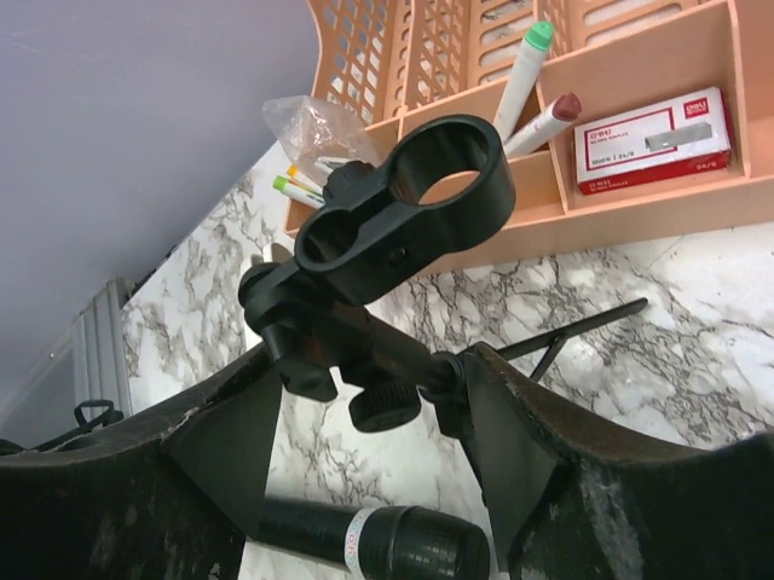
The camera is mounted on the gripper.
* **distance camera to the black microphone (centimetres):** 24
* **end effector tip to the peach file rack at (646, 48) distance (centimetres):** 20
